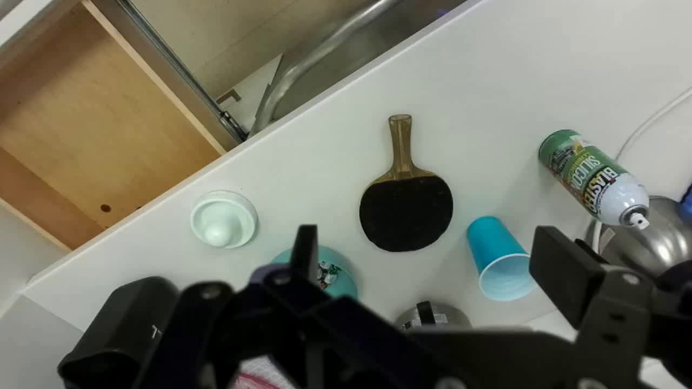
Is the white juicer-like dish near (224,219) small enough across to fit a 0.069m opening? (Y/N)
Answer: N
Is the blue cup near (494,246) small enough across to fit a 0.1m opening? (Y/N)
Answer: Y
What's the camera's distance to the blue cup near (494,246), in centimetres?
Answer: approximately 62.1cm
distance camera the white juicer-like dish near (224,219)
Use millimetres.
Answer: approximately 612mm
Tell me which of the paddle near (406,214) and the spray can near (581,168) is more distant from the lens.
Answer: the paddle
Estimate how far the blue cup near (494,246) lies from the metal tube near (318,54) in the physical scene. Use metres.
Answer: approximately 0.403m
